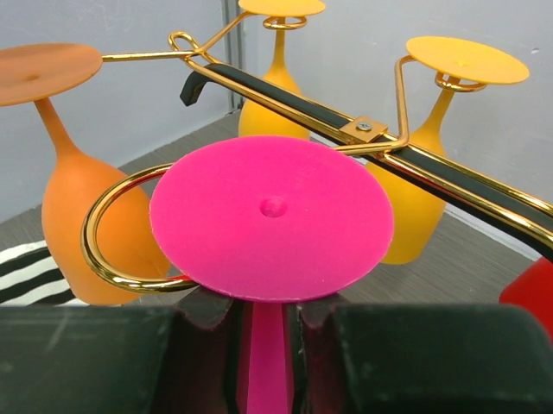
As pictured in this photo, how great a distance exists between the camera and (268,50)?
0.642 metres

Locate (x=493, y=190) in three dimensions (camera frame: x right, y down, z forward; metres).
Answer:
(0.086, -0.008, 0.131)

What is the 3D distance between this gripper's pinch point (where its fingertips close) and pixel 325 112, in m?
0.076

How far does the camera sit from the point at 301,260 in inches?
3.43

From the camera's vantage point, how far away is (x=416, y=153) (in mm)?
145

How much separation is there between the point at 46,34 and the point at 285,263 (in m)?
0.532

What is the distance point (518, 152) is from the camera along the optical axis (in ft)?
1.397

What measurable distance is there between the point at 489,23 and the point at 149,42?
1.577ft

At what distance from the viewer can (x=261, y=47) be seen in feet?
2.138

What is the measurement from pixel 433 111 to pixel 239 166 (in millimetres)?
169

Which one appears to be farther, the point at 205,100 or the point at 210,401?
the point at 205,100

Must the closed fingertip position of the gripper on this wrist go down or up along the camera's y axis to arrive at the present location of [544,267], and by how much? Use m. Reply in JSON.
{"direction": "down", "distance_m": 0.023}

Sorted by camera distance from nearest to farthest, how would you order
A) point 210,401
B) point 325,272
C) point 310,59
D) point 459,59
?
point 210,401 < point 325,272 < point 459,59 < point 310,59

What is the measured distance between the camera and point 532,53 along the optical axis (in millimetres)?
368

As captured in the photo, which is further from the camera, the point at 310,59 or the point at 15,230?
the point at 310,59

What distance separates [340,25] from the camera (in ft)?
1.677

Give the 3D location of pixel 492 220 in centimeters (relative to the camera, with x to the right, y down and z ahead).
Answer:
(8.2, 0.4, 12.6)

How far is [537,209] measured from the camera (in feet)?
0.403

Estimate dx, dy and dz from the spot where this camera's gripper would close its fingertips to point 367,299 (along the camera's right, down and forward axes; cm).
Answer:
(11.8, 9.0, 25.9)

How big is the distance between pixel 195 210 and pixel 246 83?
0.121 meters

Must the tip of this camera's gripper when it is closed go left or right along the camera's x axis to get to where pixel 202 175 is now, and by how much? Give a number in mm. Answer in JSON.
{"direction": "left", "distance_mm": 20}

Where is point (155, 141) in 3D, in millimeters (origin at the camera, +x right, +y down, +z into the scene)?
(-218, -129, 631)

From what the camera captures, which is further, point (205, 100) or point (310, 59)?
point (205, 100)

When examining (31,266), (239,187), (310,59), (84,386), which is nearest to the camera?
(84,386)

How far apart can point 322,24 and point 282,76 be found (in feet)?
0.906

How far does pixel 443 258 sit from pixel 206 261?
44.7 cm

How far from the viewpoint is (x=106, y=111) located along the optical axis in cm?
55.7
